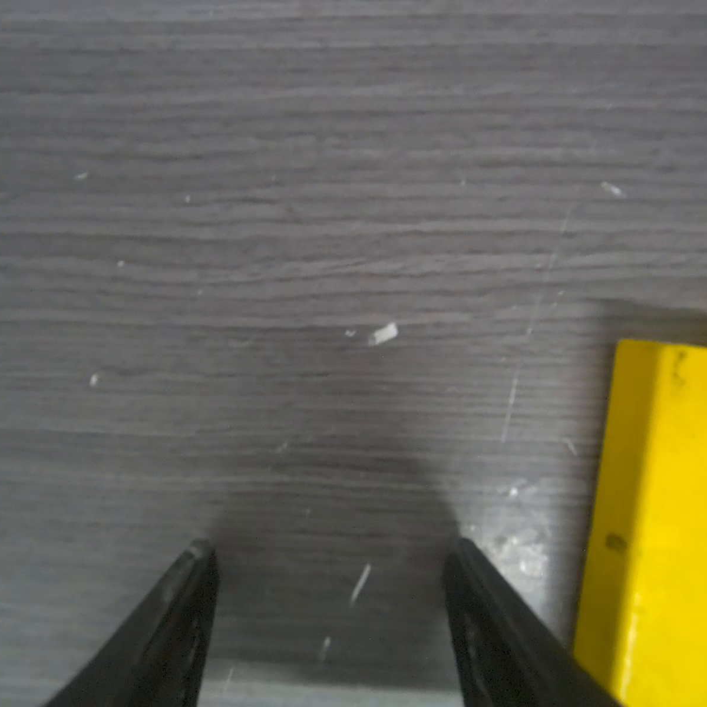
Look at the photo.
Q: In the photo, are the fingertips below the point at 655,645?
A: No.
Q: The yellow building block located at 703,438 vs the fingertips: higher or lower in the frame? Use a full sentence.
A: In the frame, the yellow building block located at 703,438 appears higher than the fingertips.
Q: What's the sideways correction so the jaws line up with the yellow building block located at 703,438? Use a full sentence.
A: The lateral shift required before the jaws line up with the yellow building block located at 703,438 is 0.07 m right.
